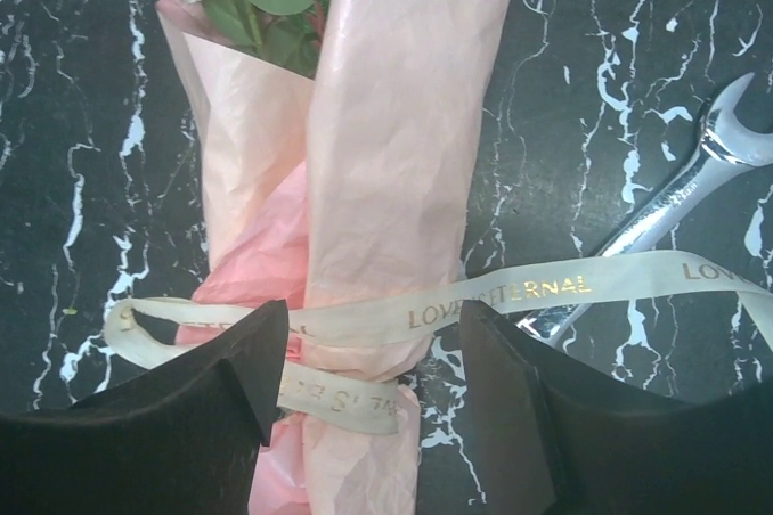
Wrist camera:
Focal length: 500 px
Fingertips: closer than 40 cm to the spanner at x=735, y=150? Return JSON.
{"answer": true}
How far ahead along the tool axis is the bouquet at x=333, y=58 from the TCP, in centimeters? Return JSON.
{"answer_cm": 10.2}
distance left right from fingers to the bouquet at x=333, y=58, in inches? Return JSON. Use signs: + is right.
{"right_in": -0.6}
